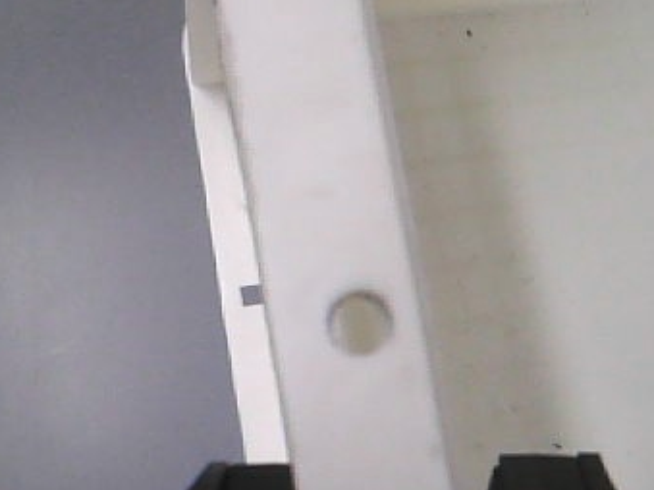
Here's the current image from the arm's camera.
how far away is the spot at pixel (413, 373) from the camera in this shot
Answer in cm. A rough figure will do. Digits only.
9

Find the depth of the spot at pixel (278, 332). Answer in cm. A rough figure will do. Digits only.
9

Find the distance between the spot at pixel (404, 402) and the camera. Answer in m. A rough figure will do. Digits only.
0.09

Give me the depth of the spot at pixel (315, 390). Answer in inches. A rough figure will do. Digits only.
3

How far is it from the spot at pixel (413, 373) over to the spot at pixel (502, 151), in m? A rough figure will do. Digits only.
0.25

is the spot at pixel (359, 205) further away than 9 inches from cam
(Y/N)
N.

